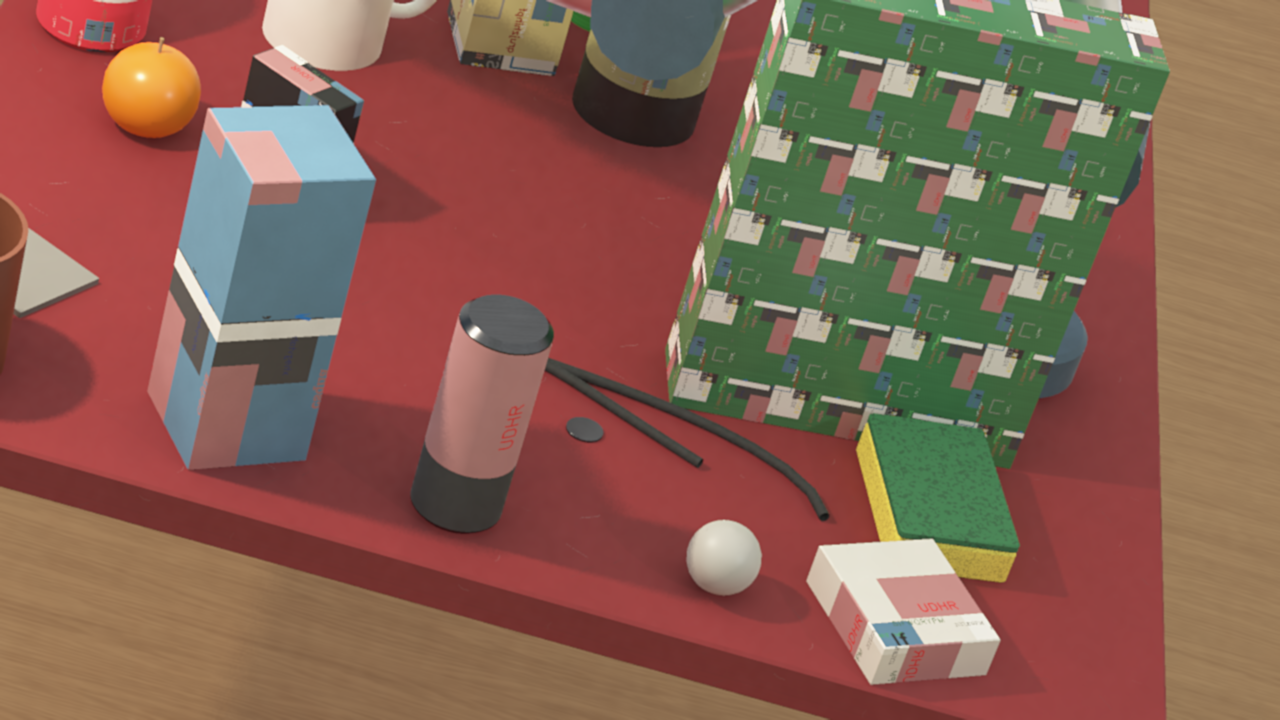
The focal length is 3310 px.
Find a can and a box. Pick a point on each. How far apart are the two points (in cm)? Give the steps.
Can: at (481, 413), depth ≈ 180.5 cm
Box: at (902, 611), depth ≈ 185.7 cm
Offset in the image plane ≈ 25.9 cm
Depth offset = 185.7 − 180.5 = 5.2 cm
Distance = √(offset in the image plane² + depth offset²) = √(25.9² + 5.2²) = 26.4 cm
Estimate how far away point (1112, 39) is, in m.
1.901
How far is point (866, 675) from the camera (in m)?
1.845
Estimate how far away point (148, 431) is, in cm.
186.0
